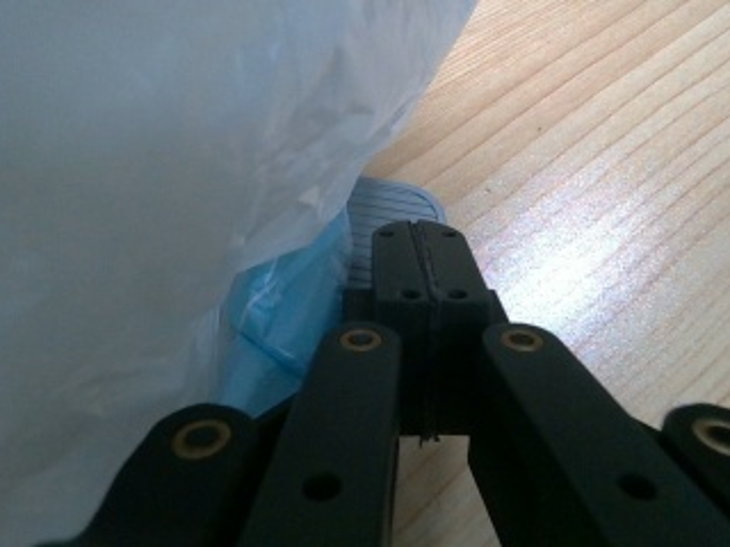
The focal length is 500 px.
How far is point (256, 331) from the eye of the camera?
10.4cm

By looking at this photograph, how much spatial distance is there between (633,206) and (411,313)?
0.087 m

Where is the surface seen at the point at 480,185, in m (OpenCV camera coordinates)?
(0.034, -0.026, 0.144)

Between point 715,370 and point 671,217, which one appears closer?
point 715,370

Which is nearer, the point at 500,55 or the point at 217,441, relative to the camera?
the point at 217,441

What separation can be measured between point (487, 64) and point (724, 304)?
0.108 metres

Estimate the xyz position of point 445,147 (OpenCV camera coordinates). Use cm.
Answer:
(2.5, -4.0, 15.4)

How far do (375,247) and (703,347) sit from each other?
7.9 centimetres

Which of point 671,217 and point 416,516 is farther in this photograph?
point 671,217

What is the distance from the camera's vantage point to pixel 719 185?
0.436ft

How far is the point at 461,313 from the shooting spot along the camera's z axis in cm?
8.2

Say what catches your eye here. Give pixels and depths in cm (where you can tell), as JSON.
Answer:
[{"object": "grey ribbed pedal", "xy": [393, 203], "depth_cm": 13.3}, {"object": "bag", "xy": [103, 206]}, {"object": "blue bin wall", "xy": [286, 308], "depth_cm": 10.5}]

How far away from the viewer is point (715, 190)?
13.2cm

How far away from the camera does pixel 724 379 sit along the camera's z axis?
0.106 m

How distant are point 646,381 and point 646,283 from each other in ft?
0.085

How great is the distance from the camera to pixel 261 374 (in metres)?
0.102

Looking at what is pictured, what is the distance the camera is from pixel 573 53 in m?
0.170

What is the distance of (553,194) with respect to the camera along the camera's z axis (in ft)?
0.455
